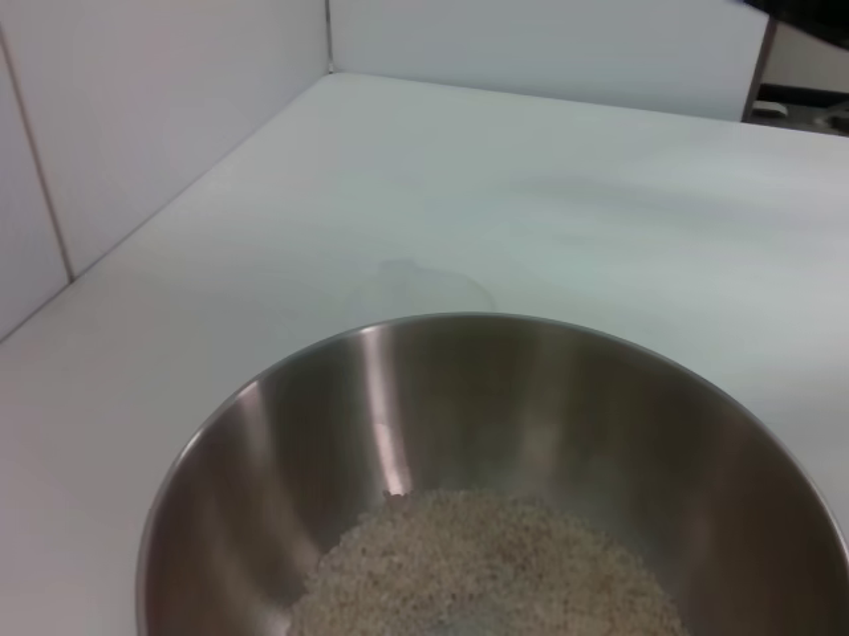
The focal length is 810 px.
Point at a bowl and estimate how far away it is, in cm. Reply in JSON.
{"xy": [399, 399], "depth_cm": 35.6}
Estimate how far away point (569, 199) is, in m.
0.605
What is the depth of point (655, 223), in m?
0.578
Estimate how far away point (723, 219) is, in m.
0.581
